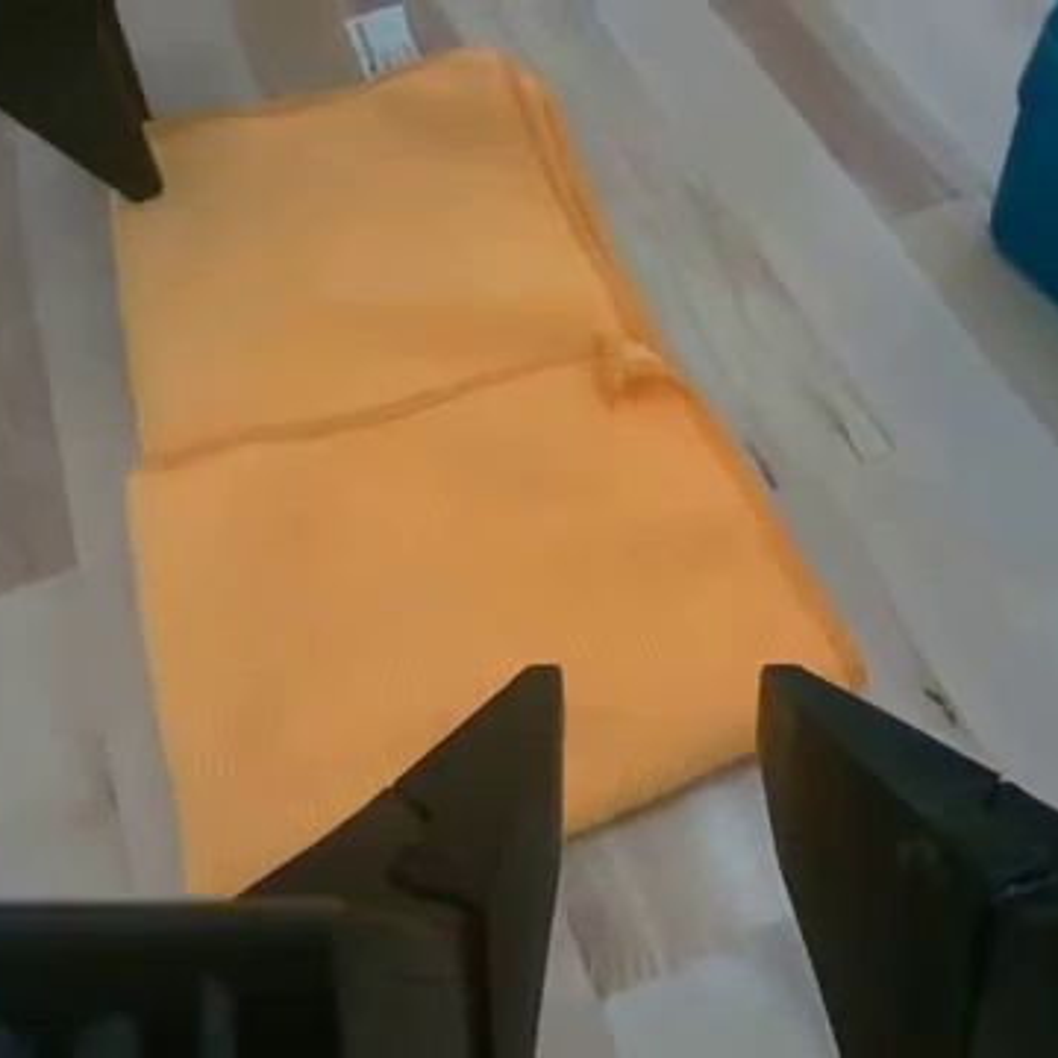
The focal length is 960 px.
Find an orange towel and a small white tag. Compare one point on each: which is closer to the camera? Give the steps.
Orange towel: at (445, 501), depth ≈ 25.6 cm
Small white tag: at (386, 48), depth ≈ 35.5 cm
Depths: 25.6 < 35.5
Closer: orange towel
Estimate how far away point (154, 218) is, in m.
0.308
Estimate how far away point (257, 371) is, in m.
0.278
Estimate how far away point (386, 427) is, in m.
0.268
